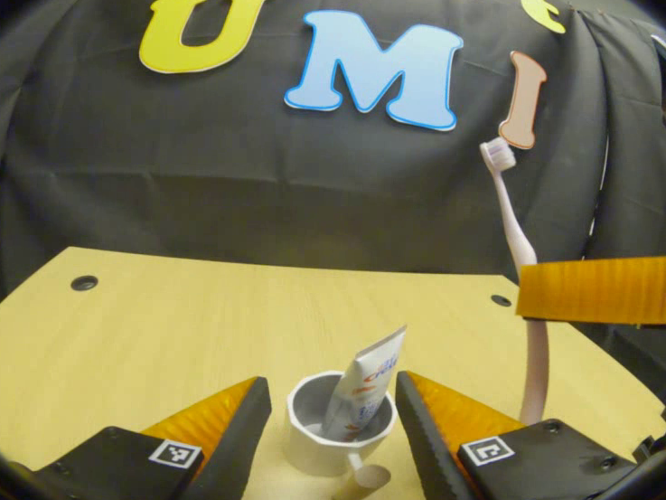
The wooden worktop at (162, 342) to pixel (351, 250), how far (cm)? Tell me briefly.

About 45.0 cm.

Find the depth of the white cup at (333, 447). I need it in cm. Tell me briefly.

Looks like 16.1 cm.

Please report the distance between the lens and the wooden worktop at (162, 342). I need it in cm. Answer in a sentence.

The depth is 31.6 cm.

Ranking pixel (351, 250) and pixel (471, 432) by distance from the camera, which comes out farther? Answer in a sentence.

Pixel (351, 250) is the more distant one.

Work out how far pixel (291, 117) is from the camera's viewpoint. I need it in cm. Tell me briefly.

Depth: 51.5 cm.

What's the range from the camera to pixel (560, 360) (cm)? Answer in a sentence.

I'd estimate 40.3 cm.

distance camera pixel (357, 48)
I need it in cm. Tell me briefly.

Estimated at 45.1 cm.

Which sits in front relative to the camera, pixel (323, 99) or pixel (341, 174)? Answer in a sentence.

The closer one is pixel (323, 99).

